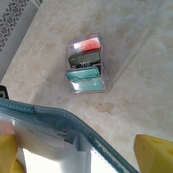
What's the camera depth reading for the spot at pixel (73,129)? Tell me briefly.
Roughly 7.7 cm from the viewpoint.
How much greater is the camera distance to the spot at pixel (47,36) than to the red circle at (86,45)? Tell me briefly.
Roughly 21.9 cm.
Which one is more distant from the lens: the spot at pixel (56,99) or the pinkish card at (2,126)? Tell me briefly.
The spot at pixel (56,99), by depth.
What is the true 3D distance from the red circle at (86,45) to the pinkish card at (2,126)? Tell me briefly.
It's about 28.2 cm.
